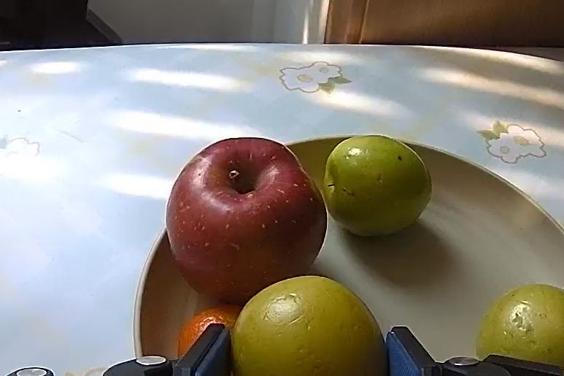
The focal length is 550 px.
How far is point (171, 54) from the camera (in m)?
0.361
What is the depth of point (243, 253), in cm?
18.6
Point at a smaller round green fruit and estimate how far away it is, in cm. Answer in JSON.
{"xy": [378, 185], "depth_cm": 23.2}
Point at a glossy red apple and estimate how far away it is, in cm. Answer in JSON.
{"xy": [246, 218], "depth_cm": 18.7}
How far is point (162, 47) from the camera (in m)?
0.369
